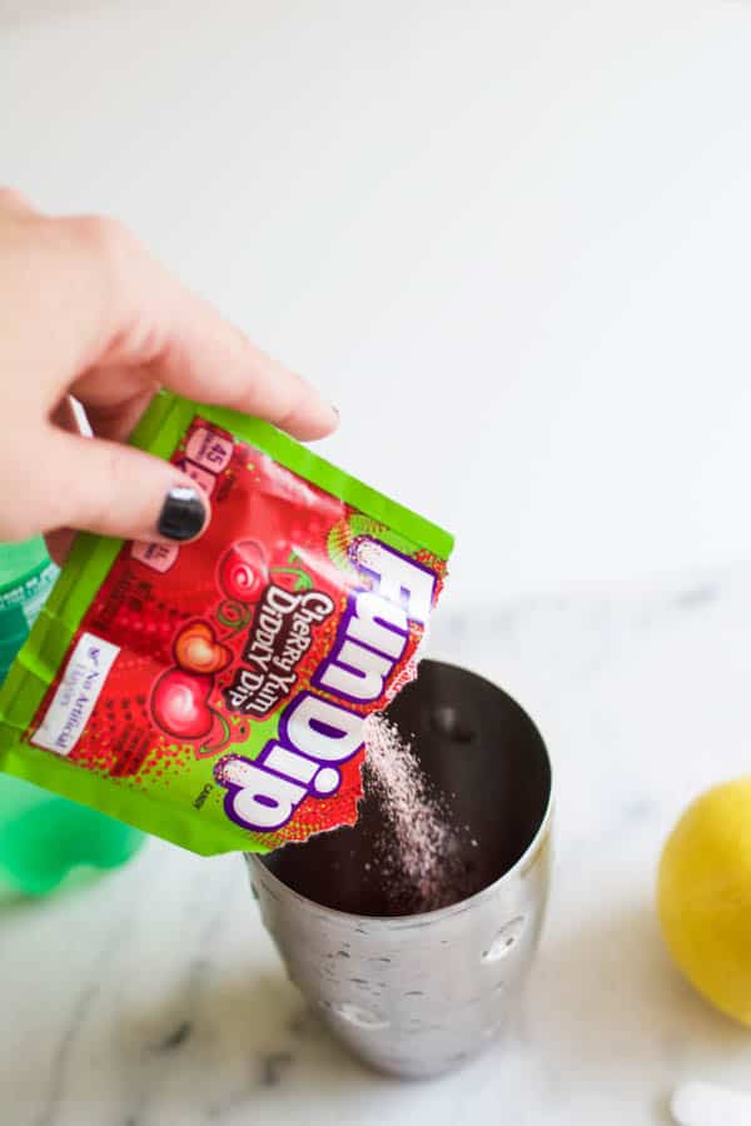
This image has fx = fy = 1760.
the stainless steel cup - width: 0.084 m.
